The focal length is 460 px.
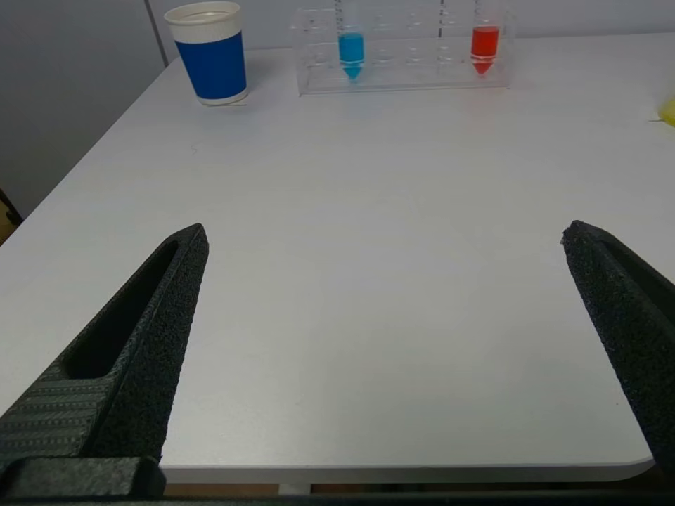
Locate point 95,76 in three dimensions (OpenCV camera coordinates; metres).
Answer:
(-0.394, -0.287, 0.748)

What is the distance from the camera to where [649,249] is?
29.4 cm

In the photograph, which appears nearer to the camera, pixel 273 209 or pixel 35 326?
pixel 35 326

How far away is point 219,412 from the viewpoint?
0.235m

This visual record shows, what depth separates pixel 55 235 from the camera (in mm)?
357

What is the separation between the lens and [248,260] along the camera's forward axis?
0.319 metres

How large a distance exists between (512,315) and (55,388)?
242 millimetres

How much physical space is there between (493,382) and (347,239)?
0.141 meters

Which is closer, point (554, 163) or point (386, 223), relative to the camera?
point (386, 223)

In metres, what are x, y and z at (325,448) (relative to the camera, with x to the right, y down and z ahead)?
(-0.005, 0.092, 0.216)

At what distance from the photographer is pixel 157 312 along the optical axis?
9.0 centimetres

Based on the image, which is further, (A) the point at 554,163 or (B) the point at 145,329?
(A) the point at 554,163

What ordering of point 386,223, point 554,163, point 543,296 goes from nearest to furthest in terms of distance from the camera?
point 543,296, point 386,223, point 554,163

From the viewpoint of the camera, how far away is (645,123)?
0.416m

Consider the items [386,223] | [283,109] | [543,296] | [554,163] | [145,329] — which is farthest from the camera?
[283,109]

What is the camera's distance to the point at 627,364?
9.1 cm

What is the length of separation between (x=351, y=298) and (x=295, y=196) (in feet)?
0.399

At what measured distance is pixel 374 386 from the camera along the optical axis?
0.780 feet

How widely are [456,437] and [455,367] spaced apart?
39 millimetres

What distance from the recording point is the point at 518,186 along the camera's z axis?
357mm

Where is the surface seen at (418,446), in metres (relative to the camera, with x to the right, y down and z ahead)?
(0.038, 0.091, 0.212)

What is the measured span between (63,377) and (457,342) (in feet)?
0.698
